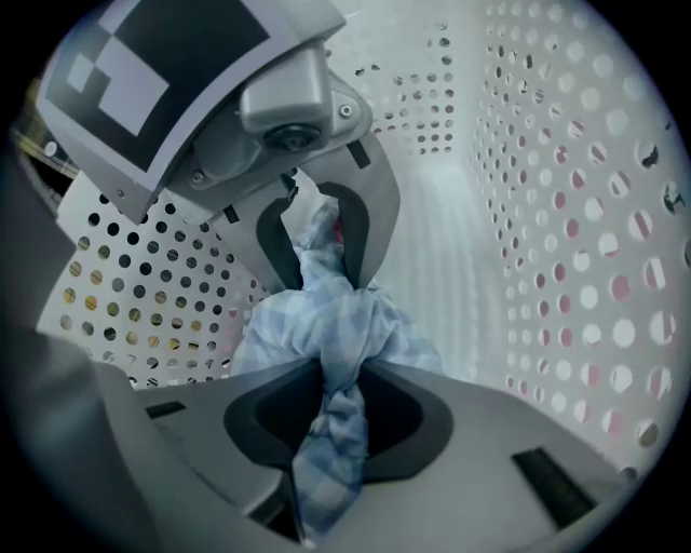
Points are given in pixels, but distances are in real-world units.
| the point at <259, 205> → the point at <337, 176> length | 0.037 meters |
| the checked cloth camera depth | 0.097 meters |
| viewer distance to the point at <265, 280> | 0.096 meters |
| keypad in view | NO |
